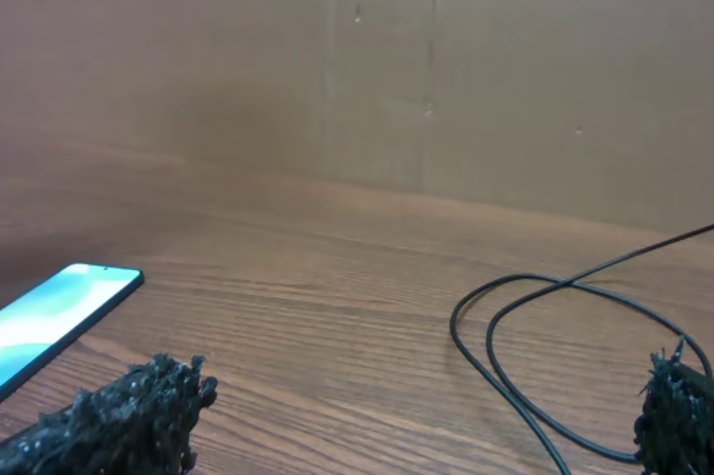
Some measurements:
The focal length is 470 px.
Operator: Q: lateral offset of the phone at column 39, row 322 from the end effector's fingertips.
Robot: left 0.30 m
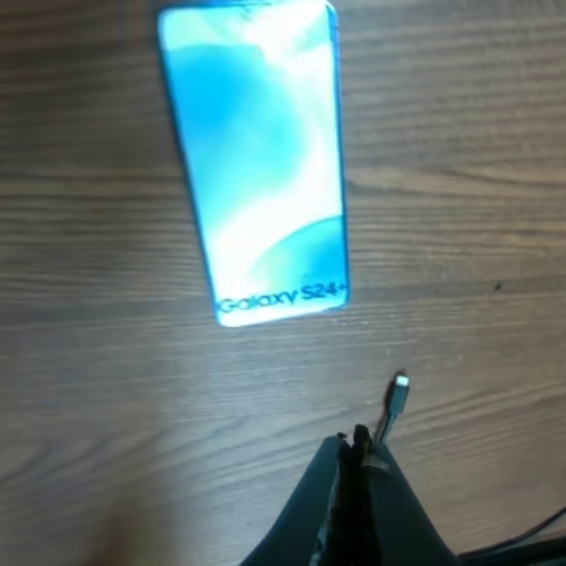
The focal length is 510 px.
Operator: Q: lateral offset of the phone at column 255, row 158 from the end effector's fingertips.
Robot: left 0.05 m
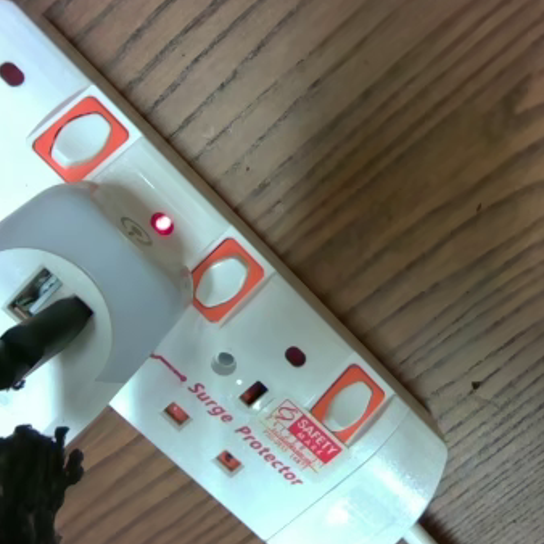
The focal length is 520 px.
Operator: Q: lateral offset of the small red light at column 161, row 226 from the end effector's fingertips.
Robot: left 0.04 m
